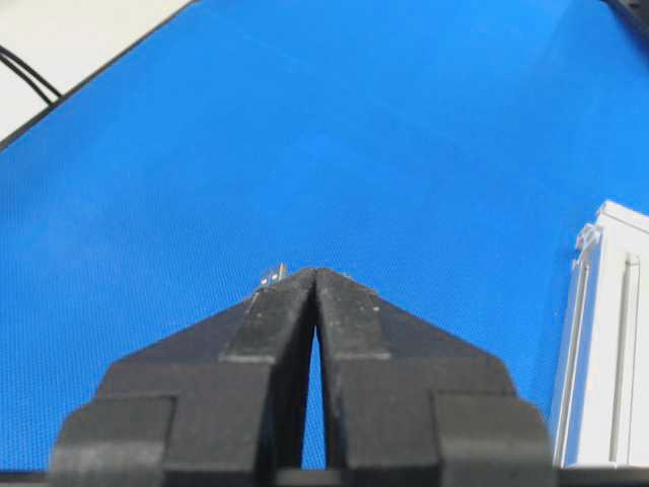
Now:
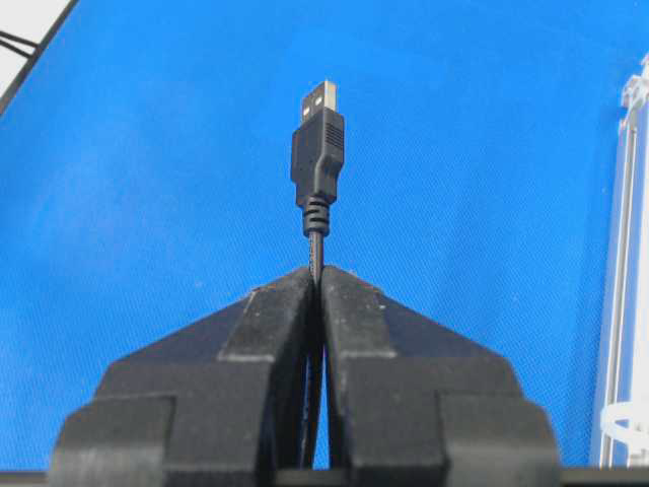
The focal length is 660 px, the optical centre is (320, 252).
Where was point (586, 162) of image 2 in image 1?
[542, 287]
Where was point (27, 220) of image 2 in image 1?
[18, 239]
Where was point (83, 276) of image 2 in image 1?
[61, 297]
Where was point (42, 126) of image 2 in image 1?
[51, 164]
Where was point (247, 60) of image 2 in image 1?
[252, 150]
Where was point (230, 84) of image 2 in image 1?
[233, 165]
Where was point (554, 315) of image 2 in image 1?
hidden
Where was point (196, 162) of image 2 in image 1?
[189, 221]
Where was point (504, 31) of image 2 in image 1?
[479, 172]
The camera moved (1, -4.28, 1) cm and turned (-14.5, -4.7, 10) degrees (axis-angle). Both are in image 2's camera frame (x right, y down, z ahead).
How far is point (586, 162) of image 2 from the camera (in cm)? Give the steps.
In image 1: (542, 287)
Lens distortion: small
With the camera's turn undone = (542, 287) rotated by (14.5, 4.7, -10) degrees = (599, 70)
Disparity in y = 70 - 162 = -92 px
Pixels from centre = 70 - 252 = -182 px
Depth = (focal length × move down - pixels from centre × move ahead) / disparity = (660 × (-4.28) - (-182) × 1) / (-92) = (-2824.8 - (-182)) / (-92) = -2642.8 / (-92) = 28.7 cm
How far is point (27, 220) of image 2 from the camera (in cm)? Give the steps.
In image 1: (18, 239)
Lens distortion: small
With the camera's turn undone = (18, 239) rotated by (14.5, 4.7, -10) degrees = (62, 120)
Disparity in y = 120 - 220 = -100 px
Pixels from centre = 120 - 252 = -132 px
Depth = (focal length × move down - pixels from centre × move ahead) / disparity = (660 × (-4.28) - (-132) × 1) / (-100) = (-2824.8 - (-132)) / (-100) = -2692.8 / (-100) = 26.9 cm
